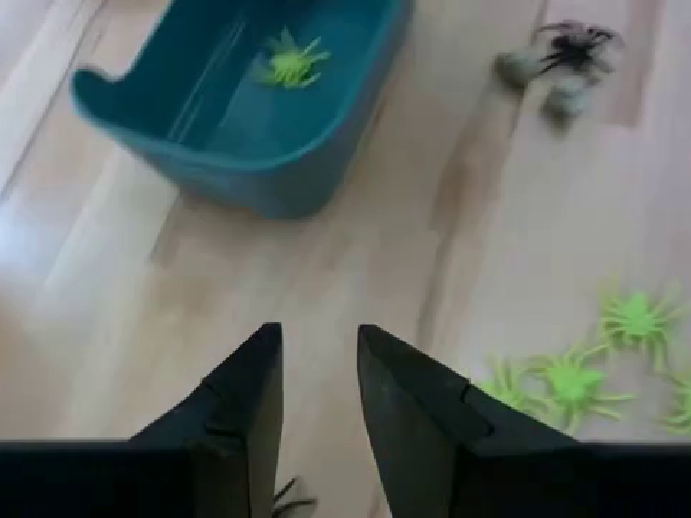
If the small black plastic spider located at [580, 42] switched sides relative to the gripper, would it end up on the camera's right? no
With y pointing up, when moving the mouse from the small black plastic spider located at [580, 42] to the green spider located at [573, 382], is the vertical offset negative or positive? negative
